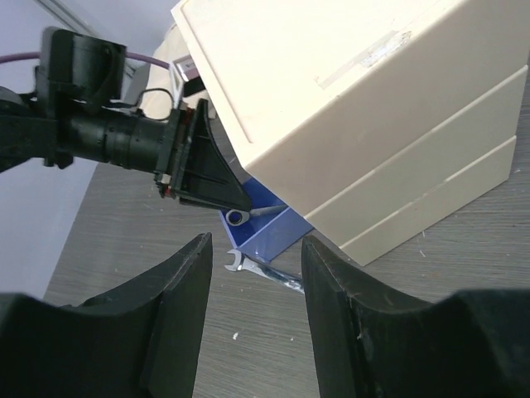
sideways offset the silver spanner at (x=243, y=263) vs gripper
1. 21 mm to the left
2. 21 mm to the right
Answer: 1
By how much should the gripper move forward to bring its tips level with the silver spanner at (x=243, y=263)?
1. 141 mm
2. 84 mm
Answer: 1
